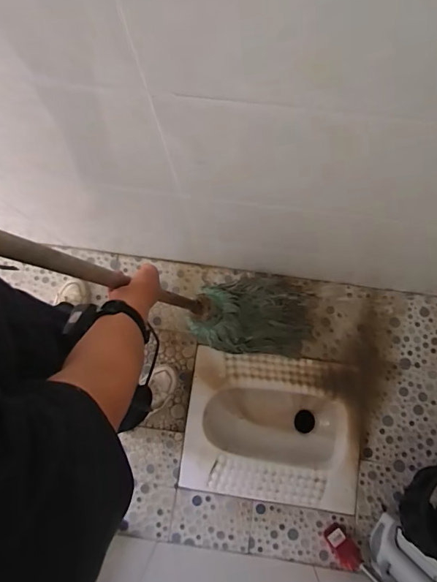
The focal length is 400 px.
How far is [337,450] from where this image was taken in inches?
46.88

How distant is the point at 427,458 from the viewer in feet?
3.71

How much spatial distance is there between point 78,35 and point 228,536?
1225mm

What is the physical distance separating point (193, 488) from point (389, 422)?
0.59m

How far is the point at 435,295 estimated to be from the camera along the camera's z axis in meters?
1.20

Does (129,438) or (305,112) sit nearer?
(305,112)

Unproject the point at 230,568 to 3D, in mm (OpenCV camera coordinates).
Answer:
(35, 740, 1094)

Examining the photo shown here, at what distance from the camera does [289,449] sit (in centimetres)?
126.3

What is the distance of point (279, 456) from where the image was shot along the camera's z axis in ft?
4.01

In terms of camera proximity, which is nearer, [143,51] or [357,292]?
[143,51]

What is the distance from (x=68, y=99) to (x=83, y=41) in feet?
0.35

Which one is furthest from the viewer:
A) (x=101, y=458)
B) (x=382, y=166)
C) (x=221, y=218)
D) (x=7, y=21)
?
(x=221, y=218)

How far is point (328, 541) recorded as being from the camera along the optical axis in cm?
109.3

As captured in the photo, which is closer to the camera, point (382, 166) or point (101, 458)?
point (101, 458)

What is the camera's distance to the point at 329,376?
3.974 feet

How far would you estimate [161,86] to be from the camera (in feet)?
1.50

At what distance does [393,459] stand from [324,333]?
40.3 cm

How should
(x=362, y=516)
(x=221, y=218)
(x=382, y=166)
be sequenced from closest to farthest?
1. (x=382, y=166)
2. (x=221, y=218)
3. (x=362, y=516)

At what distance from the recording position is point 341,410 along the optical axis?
4.400 ft

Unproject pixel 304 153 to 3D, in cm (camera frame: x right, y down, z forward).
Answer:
(11.7, -18.4, 54.0)

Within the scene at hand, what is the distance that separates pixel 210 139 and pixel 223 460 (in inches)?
37.10

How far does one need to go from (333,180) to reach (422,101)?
19.6 cm

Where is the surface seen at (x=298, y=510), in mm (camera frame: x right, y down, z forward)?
(226, 612, 1139)
